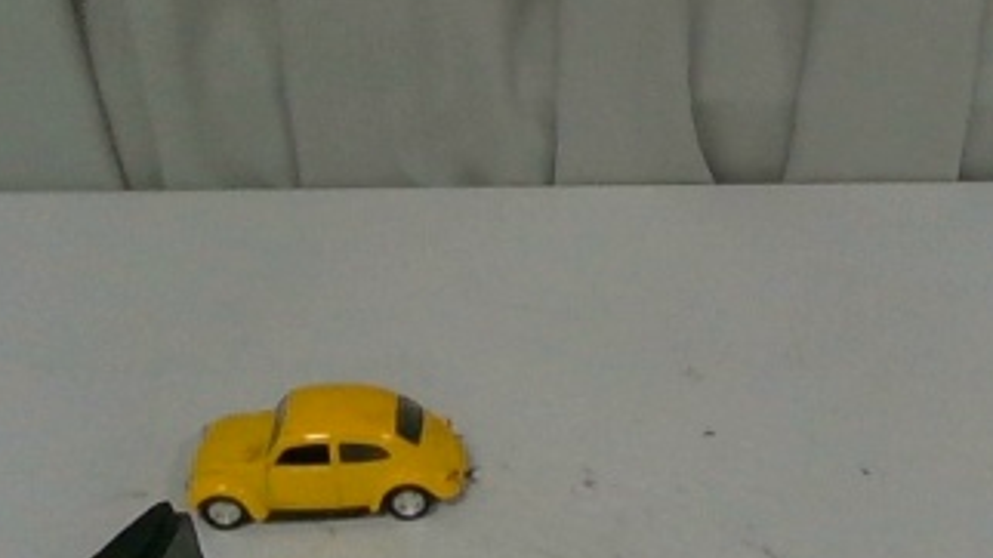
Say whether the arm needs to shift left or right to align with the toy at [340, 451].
It's left for the toy at [340, 451].

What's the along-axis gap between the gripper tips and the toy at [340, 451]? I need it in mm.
262 millimetres forward.

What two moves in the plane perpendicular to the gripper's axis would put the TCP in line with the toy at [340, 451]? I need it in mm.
It's 81 millimetres left and 213 millimetres down in the gripper's frame.

